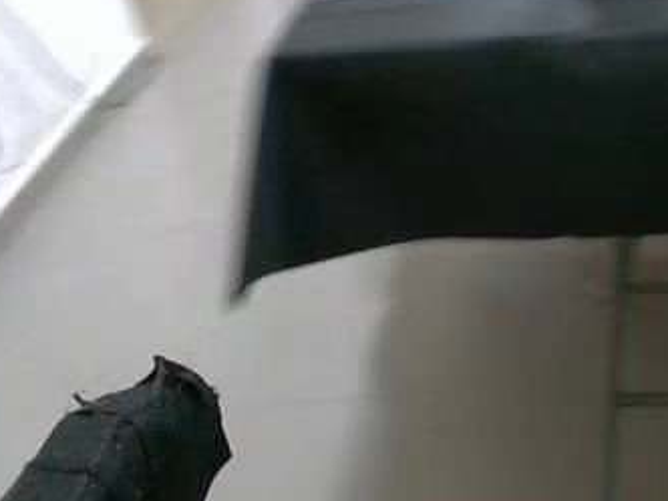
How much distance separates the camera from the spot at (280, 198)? Estimated at 420 millimetres.
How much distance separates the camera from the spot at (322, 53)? Estimated at 409 millimetres.
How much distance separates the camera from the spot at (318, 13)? Estimated at 457 millimetres.
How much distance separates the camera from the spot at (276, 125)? Estimated at 416 millimetres.
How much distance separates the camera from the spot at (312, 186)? Estimated at 421 millimetres.
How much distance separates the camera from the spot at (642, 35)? Estimated at 357 millimetres.
